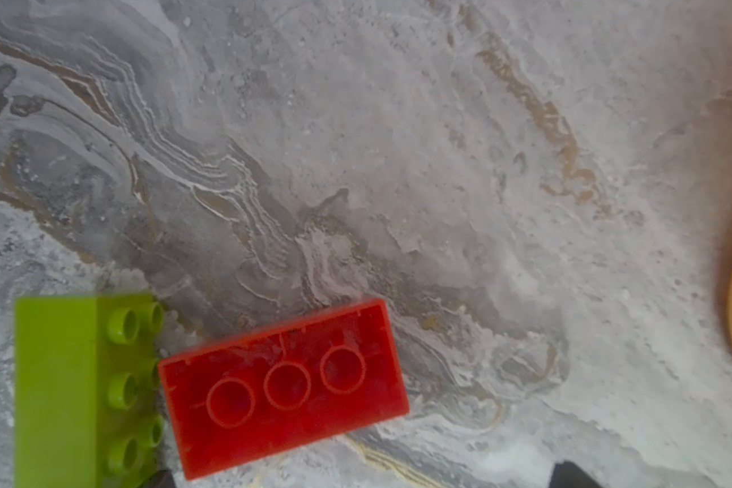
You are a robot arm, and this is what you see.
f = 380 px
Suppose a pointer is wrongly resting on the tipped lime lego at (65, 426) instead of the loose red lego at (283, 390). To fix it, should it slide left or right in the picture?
right
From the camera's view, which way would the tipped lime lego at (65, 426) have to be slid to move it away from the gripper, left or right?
left
